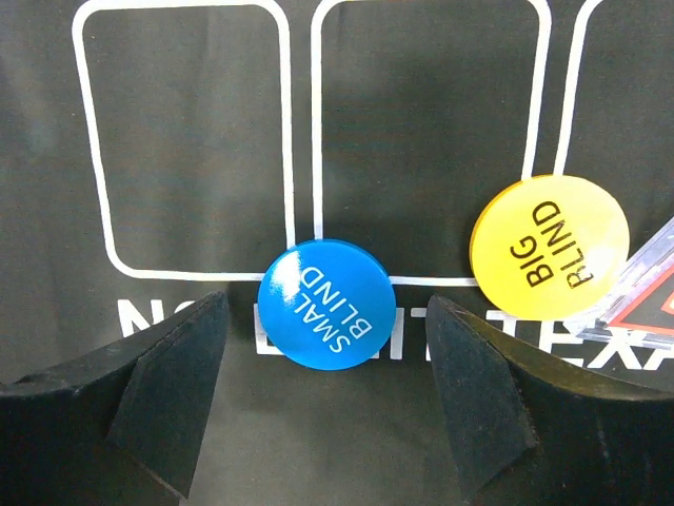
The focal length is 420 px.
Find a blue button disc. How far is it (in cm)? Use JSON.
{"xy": [326, 299], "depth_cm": 14.6}
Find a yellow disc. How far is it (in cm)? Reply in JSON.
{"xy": [551, 239], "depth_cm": 13.5}
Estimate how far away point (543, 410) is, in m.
0.068
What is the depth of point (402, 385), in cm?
16.2
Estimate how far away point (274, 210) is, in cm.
14.6
